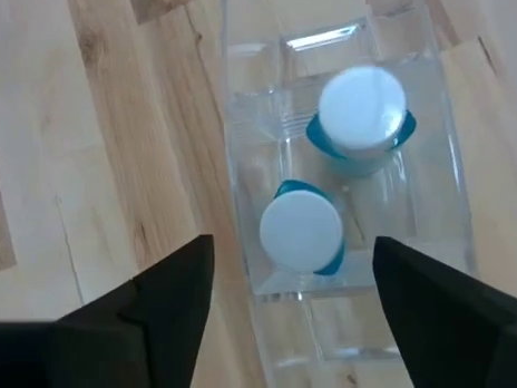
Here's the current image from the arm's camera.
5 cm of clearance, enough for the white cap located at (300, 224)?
yes
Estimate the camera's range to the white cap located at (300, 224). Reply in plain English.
From the viewpoint of this photo, the white cap located at (300, 224) is 9.7 cm away.
